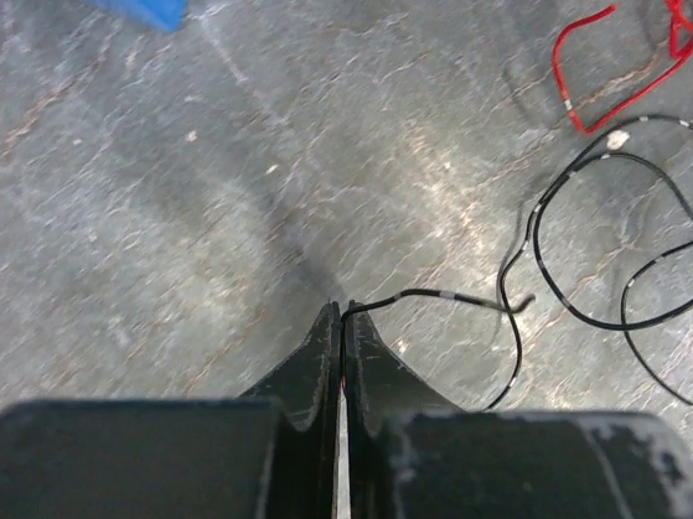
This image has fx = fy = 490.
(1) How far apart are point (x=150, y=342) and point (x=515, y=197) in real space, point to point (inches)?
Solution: 5.1 inches
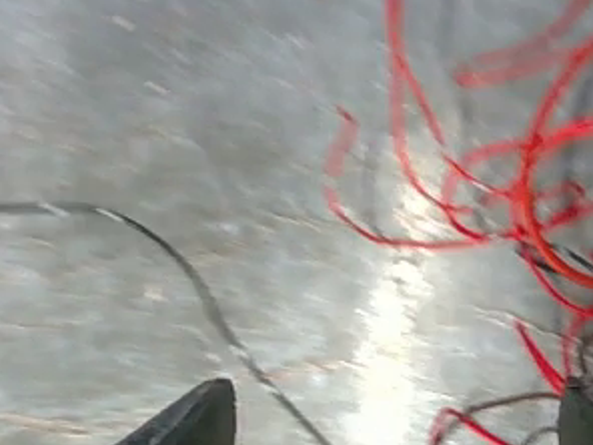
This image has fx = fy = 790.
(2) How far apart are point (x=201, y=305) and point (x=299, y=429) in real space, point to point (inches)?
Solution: 2.2 inches
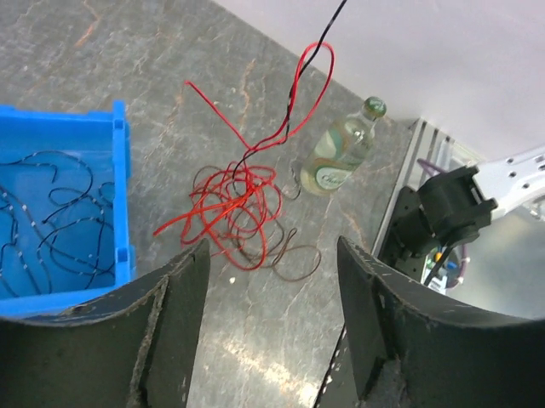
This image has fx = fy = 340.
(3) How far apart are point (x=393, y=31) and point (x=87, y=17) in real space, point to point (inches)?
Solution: 20.4 inches
